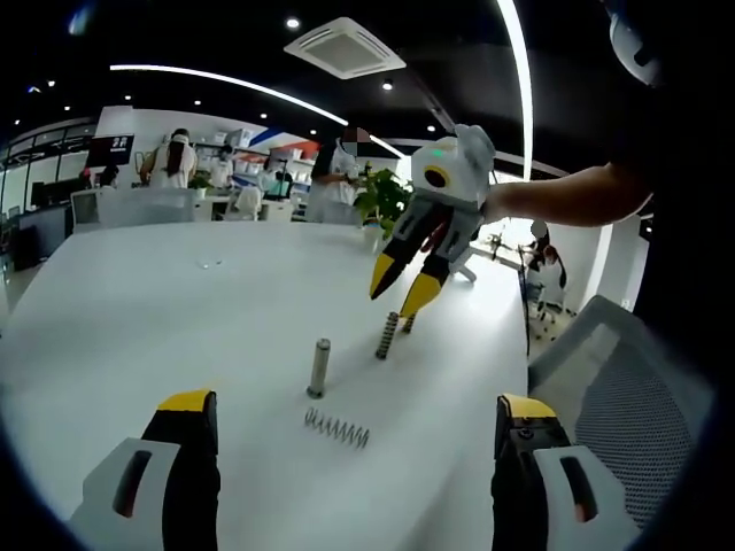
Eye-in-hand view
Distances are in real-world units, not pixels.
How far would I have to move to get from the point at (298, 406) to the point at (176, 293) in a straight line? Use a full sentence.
In the real scene, the point at (298, 406) and the point at (176, 293) are separated by 11 in, point to point.
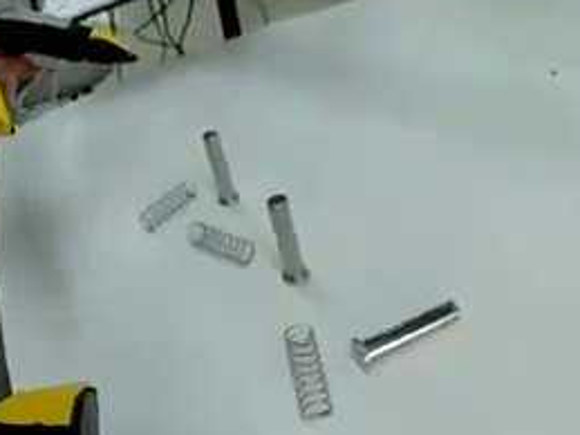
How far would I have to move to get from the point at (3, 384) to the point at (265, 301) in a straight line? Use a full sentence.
In the real scene, the point at (3, 384) and the point at (265, 301) are separated by 8 in, point to point.
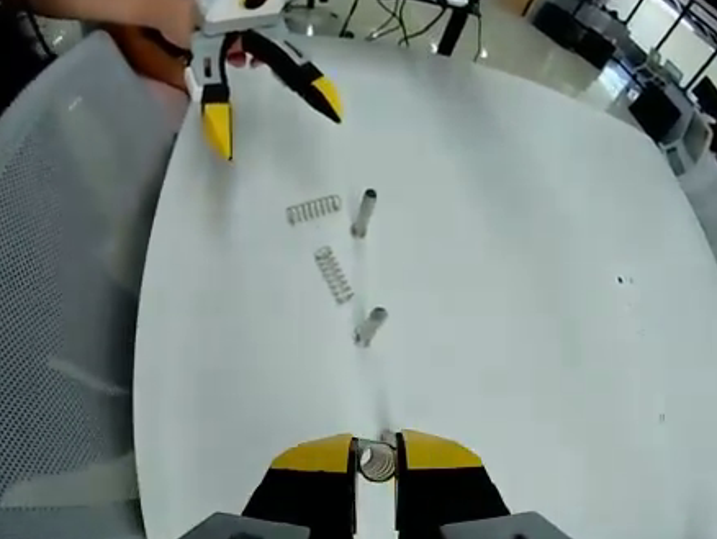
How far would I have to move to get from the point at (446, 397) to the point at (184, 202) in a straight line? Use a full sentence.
In the real scene, the point at (446, 397) and the point at (184, 202) are separated by 12 in, point to point.
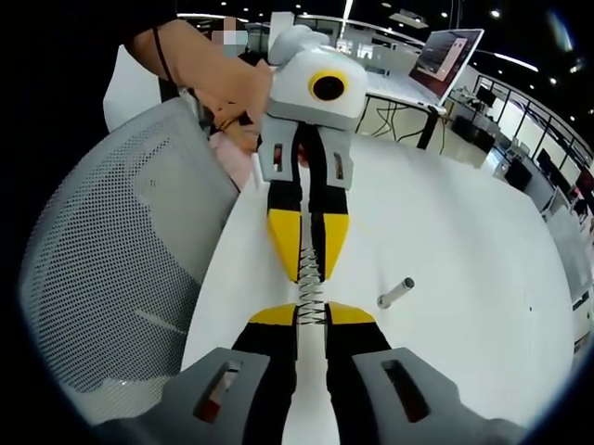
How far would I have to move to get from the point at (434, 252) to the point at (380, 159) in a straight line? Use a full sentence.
In the real scene, the point at (434, 252) and the point at (380, 159) are separated by 9 in, point to point.
